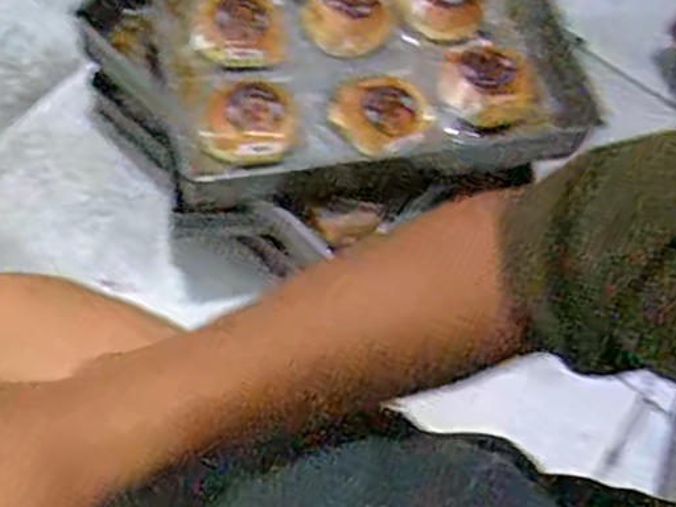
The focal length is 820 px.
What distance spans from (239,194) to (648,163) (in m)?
0.48

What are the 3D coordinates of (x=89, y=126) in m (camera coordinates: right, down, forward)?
(-0.332, -0.170, 1.061)

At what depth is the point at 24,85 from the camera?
1072 millimetres

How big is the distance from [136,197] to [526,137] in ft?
1.58

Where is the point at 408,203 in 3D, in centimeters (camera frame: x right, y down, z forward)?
(7.0, -5.1, 85.0)

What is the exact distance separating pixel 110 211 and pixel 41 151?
13.2 cm

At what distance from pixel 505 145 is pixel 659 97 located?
19.49 inches

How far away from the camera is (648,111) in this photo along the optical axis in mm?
1219

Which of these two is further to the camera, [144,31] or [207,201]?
[144,31]

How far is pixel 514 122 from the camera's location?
878 mm

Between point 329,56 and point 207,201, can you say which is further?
point 329,56

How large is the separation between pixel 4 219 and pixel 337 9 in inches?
18.86

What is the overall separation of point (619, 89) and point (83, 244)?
2.542ft

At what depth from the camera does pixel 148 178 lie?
41.07 inches

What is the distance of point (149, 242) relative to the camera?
1.00 m

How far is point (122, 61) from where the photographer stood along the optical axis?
2.787 feet

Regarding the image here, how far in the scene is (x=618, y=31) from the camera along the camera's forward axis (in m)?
1.20

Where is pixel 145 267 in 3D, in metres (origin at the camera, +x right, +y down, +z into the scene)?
(-0.236, 0.017, 0.990)

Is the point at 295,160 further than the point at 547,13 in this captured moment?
No

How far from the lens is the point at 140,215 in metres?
1.02

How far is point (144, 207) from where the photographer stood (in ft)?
3.36
